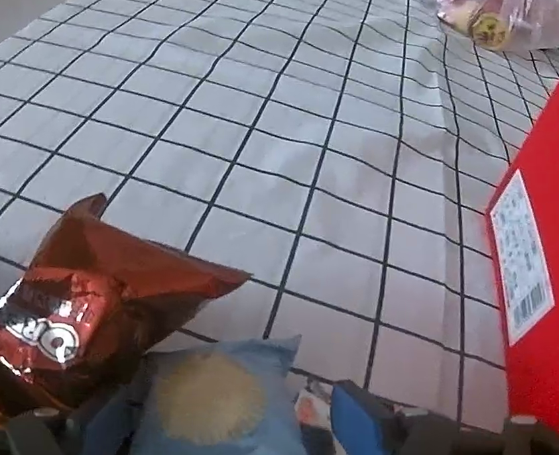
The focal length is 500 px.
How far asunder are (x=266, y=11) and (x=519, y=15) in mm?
311

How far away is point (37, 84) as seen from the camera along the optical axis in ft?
0.992

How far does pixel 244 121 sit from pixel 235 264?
0.387ft

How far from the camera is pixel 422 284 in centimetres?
25.2

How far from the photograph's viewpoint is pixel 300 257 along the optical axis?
0.245 m

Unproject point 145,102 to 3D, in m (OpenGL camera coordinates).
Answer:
(-0.085, 0.082, -0.309)

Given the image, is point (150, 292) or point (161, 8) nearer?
point (150, 292)

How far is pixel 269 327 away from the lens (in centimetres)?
21.3

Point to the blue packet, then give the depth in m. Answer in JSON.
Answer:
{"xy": [219, 441], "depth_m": 0.136}

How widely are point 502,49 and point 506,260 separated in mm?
404

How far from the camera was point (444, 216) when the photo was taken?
29.7 cm

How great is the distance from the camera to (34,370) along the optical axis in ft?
0.433

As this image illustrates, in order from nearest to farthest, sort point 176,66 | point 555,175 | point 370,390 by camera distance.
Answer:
point 370,390, point 555,175, point 176,66

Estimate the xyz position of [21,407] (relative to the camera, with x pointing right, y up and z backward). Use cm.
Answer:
(-7.7, -5.3, -12.9)

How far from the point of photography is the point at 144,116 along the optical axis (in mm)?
298

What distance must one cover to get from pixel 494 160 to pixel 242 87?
0.198 metres

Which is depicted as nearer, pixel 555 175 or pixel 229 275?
pixel 229 275

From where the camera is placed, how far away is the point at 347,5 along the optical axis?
1.751ft
